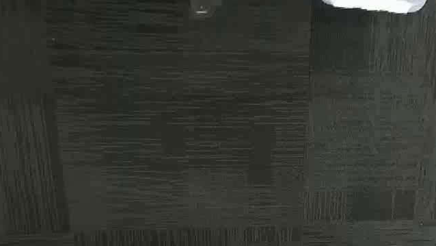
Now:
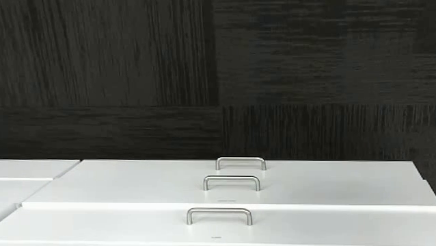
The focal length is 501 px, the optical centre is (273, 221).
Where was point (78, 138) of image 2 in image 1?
out of view
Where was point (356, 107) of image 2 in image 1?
[201, 230]
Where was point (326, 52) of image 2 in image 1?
[170, 184]
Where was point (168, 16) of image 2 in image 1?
[14, 154]
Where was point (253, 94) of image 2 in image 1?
[104, 221]
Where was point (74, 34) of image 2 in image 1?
out of view
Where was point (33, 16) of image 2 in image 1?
out of view
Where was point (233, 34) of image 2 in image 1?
[81, 170]
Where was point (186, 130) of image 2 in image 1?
out of view
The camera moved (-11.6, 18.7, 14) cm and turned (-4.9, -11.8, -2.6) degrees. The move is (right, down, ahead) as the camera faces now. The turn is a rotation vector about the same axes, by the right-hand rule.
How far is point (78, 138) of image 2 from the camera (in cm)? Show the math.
Same point in image 1: out of view, so can't triangulate
Depth by eye ≈ 133.6 cm
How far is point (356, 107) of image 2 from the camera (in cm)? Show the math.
Same point in image 1: (201, 230)
Lens distortion: small
Without the rotation = (201, 230) rotated by (4.9, 11.8, 2.6) degrees = (305, 186)
Parallax in y = 186 − 107 = 79 px
Pixels from centre = 186 − 221 = -35 px
Depth = (focal length × move down − pixels from centre × move ahead) / parallax = (501 × 18.7 − (-35) × 14) / 79 = (9368.7 − (-490)) / 79 = 9858.7 / 79 = 124.8 cm
